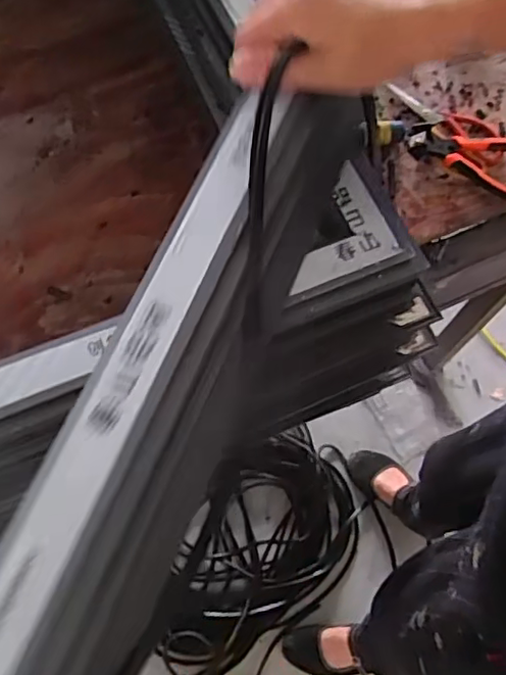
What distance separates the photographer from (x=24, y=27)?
2.970 feet

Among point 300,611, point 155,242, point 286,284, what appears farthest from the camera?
point 300,611

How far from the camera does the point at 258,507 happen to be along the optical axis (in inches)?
54.62

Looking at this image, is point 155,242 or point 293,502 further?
point 293,502

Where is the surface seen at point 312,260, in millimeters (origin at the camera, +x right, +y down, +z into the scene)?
(41, -52, 427)

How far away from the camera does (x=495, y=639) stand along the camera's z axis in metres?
0.46

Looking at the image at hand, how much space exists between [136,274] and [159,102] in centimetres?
26.3

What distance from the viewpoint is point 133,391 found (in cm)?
31.2

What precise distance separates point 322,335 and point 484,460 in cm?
32.4

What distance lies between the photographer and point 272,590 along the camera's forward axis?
4.249 feet

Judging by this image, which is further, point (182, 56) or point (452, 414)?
point (452, 414)

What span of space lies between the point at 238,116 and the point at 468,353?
1262 mm

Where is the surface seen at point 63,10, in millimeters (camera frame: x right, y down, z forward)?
(-279, -482, 918)

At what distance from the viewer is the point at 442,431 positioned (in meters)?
1.46

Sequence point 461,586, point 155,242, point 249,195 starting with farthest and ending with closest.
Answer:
1. point 155,242
2. point 461,586
3. point 249,195

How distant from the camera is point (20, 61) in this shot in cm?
88.8

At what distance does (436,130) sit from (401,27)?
19.80 inches

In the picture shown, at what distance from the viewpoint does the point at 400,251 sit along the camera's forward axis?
433mm

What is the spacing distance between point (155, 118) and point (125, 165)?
82 mm

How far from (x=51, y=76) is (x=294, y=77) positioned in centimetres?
63.2

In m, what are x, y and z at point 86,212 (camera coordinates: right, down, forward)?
(-0.212, -0.158, 0.796)

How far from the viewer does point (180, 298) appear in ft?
1.09

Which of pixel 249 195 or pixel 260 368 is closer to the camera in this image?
pixel 249 195
